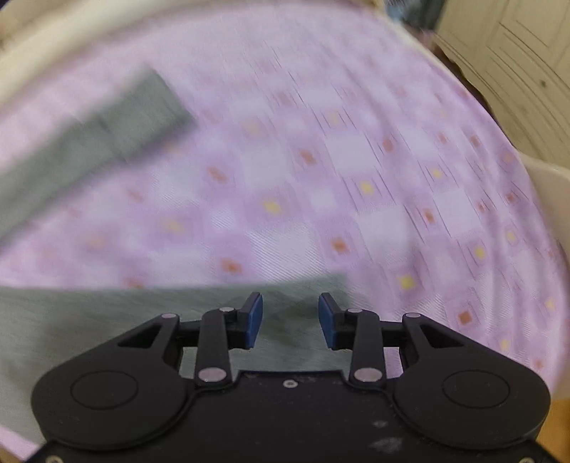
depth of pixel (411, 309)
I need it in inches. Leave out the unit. 7.7
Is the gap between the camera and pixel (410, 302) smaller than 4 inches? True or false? false
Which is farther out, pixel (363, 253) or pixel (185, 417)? pixel (363, 253)
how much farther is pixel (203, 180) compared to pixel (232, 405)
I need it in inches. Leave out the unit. 7.4
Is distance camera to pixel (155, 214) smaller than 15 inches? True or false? true
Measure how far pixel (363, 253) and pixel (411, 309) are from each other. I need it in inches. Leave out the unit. 2.4
